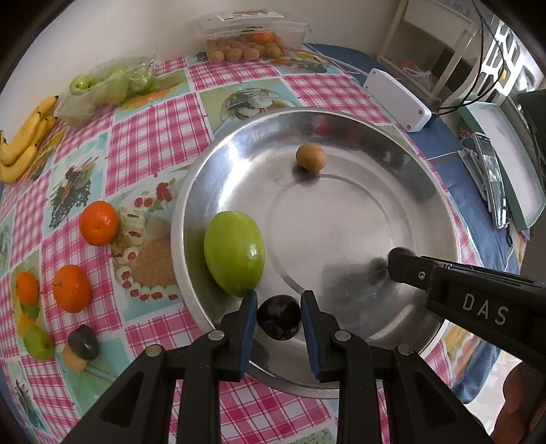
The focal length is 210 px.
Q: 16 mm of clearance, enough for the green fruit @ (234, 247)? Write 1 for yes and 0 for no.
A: 0
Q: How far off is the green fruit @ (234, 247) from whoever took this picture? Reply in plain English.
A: It's about 117 mm away.
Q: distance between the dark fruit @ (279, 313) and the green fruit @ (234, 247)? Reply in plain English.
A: 45 mm or so.
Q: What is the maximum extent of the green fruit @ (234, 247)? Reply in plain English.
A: I'd say 51 mm.
